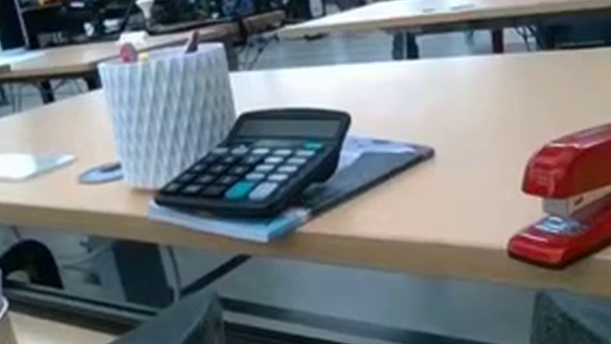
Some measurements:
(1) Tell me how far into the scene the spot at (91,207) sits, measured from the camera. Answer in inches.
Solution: 24.8 in
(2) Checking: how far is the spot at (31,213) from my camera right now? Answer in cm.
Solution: 67.6 cm
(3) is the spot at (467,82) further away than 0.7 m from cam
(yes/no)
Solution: yes
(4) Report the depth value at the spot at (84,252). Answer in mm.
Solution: 683 mm
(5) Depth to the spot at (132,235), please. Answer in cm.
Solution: 59.0 cm
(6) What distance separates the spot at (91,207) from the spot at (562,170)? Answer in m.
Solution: 0.416 m
